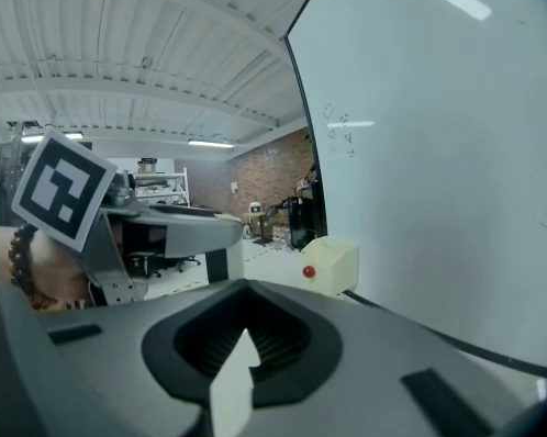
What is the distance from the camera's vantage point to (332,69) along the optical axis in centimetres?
31.9

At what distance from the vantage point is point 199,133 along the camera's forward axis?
11.553ft

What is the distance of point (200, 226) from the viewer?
0.425ft

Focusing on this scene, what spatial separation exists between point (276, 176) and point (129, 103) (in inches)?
131.91

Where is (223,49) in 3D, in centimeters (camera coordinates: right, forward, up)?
(-53.5, 132.1, 201.2)

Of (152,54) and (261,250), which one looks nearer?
(152,54)

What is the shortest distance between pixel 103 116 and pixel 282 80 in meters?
3.357

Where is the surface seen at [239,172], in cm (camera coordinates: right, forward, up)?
(-91.4, 437.7, 125.5)

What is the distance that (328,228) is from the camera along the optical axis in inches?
19.13

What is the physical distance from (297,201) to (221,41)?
279.2 cm

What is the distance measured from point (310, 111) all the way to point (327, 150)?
0.473ft

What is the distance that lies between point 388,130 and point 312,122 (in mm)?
243

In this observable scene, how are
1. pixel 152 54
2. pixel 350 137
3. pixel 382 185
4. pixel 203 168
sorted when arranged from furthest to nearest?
pixel 203 168 → pixel 152 54 → pixel 350 137 → pixel 382 185

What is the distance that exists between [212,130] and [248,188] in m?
1.773

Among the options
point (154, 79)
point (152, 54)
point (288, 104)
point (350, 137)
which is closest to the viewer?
point (350, 137)

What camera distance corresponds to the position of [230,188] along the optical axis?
4.607 meters

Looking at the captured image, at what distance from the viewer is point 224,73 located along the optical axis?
1745mm

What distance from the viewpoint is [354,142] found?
343 millimetres

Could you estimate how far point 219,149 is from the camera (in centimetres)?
428.6

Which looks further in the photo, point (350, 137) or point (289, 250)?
point (289, 250)

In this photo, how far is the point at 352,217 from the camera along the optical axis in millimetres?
403

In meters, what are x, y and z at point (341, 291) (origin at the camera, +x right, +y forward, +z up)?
(0.167, 0.393, -0.180)

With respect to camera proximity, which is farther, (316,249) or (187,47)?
(187,47)
